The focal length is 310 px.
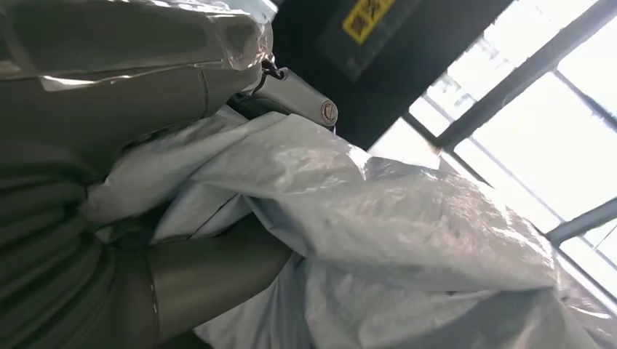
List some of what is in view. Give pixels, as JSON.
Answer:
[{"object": "package", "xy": [407, 232]}]

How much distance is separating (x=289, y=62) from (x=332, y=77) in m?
0.048

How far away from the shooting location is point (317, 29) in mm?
283

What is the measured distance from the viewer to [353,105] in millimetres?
299

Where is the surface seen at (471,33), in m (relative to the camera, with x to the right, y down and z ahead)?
(0.122, -0.110, 0.235)

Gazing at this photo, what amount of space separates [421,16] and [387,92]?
65 millimetres

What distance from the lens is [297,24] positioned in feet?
0.949

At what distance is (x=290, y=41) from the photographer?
0.982 feet

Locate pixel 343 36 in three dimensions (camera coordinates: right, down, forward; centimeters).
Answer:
(3.0, -12.4, 27.6)

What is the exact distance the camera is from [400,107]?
28.1 centimetres

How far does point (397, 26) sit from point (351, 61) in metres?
0.047

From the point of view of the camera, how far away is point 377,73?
277 millimetres

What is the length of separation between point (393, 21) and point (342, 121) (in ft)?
0.325

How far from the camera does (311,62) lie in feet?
0.983

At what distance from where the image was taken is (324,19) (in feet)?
0.908
